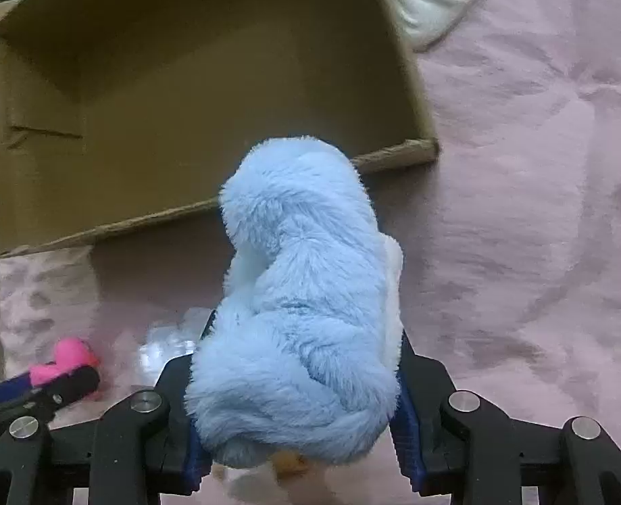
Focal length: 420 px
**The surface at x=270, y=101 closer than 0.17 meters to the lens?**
no

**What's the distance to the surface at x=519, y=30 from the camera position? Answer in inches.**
~8.6 inches

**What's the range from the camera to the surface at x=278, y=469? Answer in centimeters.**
~18.1 centimeters

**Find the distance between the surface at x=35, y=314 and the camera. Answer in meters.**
~0.323 meters

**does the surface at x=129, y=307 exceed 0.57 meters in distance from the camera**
no

